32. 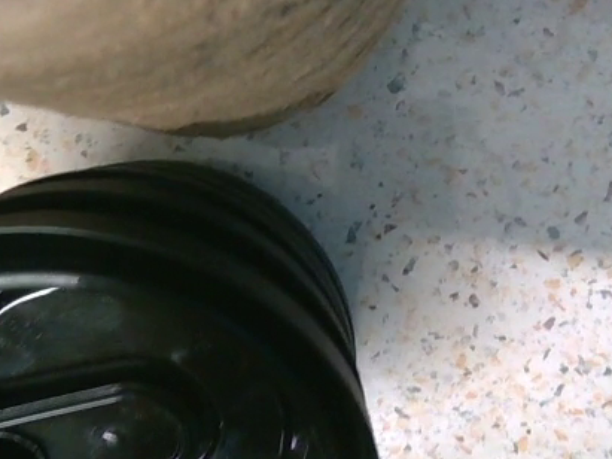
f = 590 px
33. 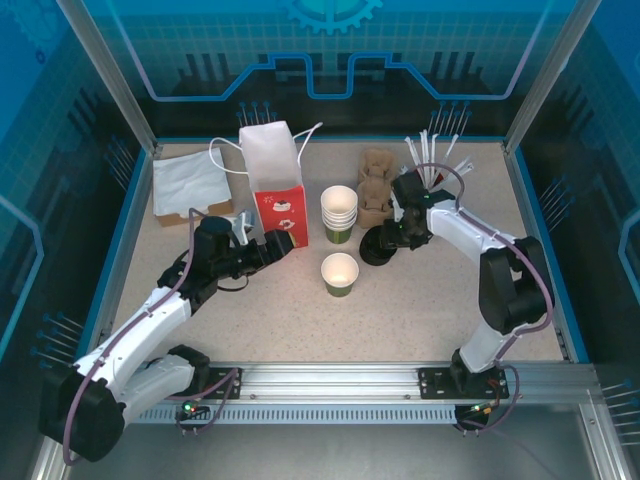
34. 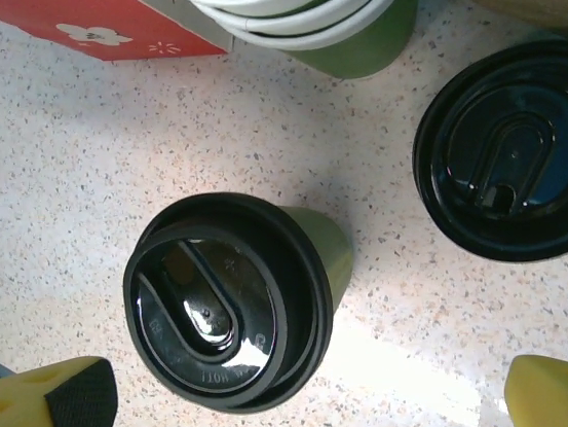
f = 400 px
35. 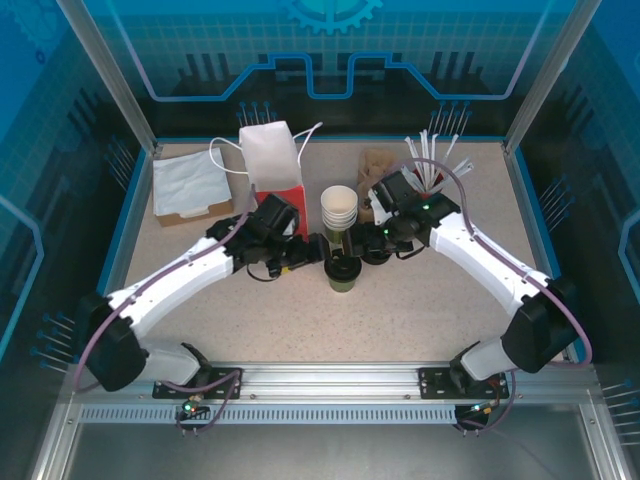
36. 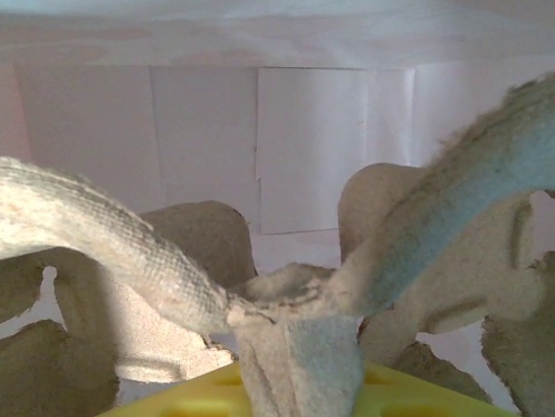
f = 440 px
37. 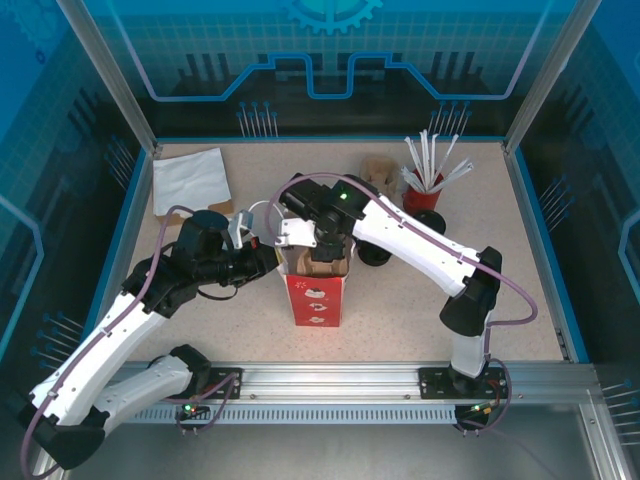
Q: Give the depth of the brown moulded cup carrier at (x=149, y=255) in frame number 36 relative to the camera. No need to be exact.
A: Approximately 58 mm
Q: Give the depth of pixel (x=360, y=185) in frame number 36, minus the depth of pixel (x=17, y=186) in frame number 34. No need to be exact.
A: -267 mm
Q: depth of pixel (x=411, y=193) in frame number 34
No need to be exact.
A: Approximately 232 mm
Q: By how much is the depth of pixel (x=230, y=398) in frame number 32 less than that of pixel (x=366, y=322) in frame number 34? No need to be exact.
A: 144 mm
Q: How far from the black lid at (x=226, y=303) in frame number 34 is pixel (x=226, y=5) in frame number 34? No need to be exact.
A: Approximately 93 mm
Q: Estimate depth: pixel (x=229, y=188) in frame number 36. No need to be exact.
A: Approximately 288 mm
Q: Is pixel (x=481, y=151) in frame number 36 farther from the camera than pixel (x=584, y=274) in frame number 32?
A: No
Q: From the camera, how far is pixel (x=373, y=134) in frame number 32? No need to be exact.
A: Approximately 142 mm
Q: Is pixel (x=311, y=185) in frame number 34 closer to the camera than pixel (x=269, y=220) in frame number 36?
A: Yes
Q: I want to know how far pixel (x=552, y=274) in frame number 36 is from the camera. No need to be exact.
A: Approximately 114 mm
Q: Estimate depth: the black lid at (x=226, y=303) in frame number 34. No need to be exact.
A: Approximately 142 mm
